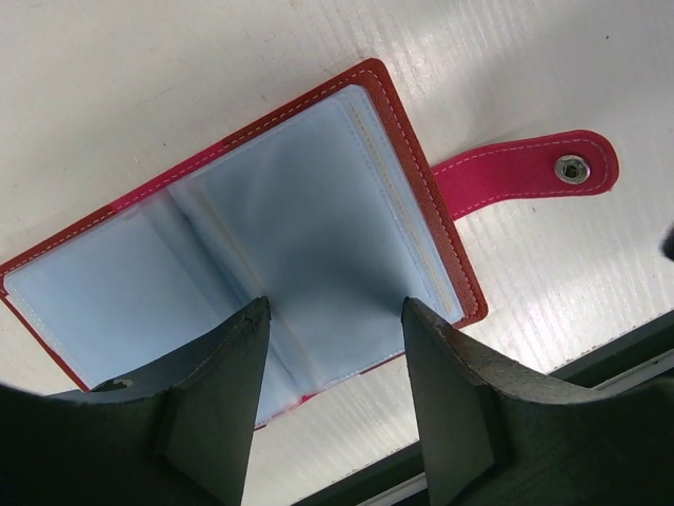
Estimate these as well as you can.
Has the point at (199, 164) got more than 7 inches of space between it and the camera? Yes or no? No
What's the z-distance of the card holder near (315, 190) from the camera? About 13.7 centimeters
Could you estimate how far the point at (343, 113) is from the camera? About 13.0 centimeters
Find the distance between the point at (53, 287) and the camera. About 15.2 centimeters
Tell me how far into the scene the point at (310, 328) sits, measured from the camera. About 15.4 centimeters
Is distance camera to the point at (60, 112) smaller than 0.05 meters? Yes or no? No
